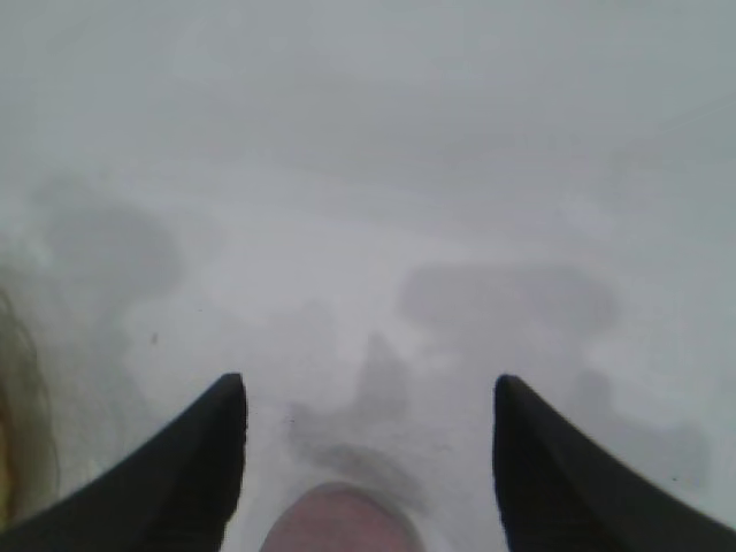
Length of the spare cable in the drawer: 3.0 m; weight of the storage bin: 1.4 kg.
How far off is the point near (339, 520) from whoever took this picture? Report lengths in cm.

21 centimetres

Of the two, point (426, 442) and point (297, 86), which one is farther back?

point (297, 86)

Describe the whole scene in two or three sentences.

A pale, whitish surface fills most of the view, with soft grey shadows across it. Dark gripper fingers reach in from the lower corners, and a rounded pinkish-red object is partly visible between them at the bottom. Part of a brownish-yellow object shows at the left edge.

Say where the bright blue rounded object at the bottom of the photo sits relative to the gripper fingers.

Between them, but it's pinkish-red, not blue.

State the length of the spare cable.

3.0 m

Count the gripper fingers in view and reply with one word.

Two

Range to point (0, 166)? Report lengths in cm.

31 centimetres

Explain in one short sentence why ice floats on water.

Ice floats because it is less dense than liquid water.

